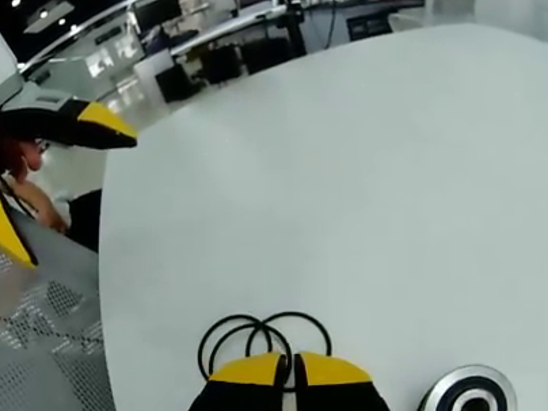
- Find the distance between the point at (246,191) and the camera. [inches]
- about 9.3 inches
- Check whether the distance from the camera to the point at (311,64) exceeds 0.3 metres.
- yes
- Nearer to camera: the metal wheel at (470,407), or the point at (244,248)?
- the metal wheel at (470,407)
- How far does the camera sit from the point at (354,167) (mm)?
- about 222 millimetres
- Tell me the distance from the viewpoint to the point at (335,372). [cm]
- about 8.3 centimetres
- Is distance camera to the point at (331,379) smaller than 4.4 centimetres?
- no
